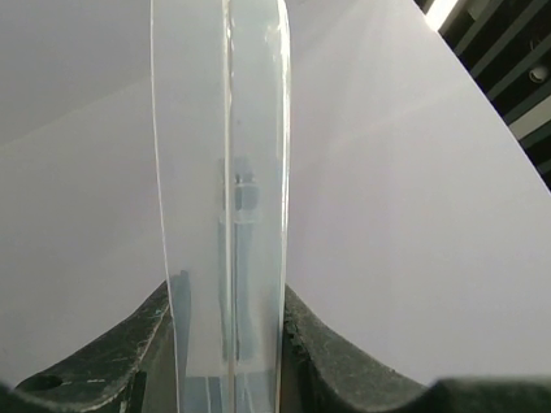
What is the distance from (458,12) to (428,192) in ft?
7.579

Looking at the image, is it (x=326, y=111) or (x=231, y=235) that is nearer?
(x=231, y=235)

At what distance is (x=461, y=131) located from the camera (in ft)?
2.488

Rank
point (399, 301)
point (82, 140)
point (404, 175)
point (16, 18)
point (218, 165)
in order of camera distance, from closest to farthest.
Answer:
point (218, 165) → point (16, 18) → point (399, 301) → point (404, 175) → point (82, 140)

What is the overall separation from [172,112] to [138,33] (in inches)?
27.00

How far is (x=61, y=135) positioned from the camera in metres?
0.794

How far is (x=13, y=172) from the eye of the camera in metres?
0.776

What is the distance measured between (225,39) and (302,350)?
57mm

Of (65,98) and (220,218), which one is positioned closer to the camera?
(220,218)

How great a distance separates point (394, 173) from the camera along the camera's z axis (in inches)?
29.17

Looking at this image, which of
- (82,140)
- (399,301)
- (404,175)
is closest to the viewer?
(399,301)

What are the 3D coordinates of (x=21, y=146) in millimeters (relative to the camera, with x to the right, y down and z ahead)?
(-406, -97, 788)

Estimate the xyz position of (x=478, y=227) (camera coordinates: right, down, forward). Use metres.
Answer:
(0.279, 0.030, 0.722)

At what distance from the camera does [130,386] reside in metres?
0.073

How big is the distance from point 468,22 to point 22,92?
2.509 meters

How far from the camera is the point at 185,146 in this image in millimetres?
92

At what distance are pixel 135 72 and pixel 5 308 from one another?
0.412m

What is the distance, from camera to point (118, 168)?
0.785 metres

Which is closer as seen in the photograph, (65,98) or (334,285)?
(334,285)

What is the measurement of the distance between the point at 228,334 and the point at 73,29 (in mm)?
645

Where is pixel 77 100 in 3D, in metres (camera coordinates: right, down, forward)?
(-0.310, -0.166, 0.782)

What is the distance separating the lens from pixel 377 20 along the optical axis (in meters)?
0.808

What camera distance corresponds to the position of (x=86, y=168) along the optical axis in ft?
2.566
